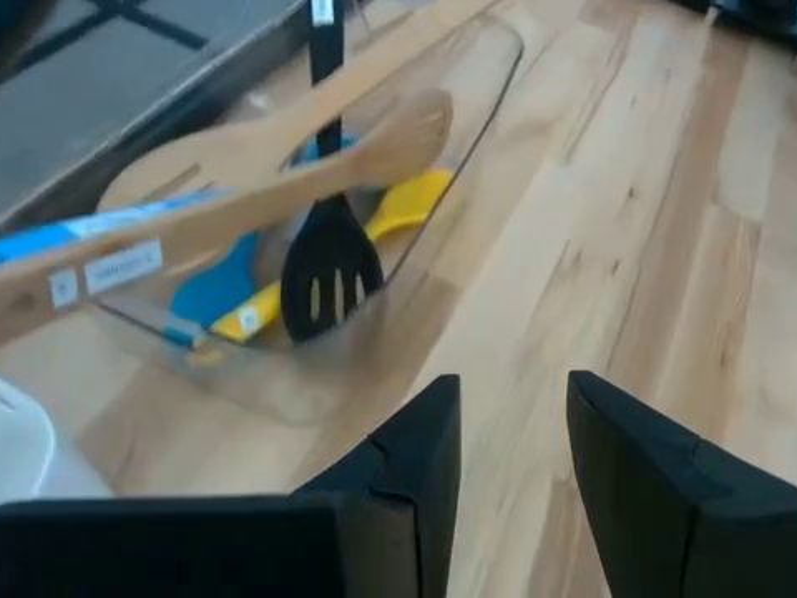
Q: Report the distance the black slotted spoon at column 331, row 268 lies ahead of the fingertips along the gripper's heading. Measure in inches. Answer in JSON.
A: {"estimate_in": 7.5}
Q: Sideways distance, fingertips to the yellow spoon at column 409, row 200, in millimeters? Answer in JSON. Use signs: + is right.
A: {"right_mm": -52}
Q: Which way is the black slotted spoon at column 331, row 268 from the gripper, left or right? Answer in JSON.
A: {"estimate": "left"}
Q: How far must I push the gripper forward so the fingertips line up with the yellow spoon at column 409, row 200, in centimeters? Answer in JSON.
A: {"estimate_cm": 26.3}
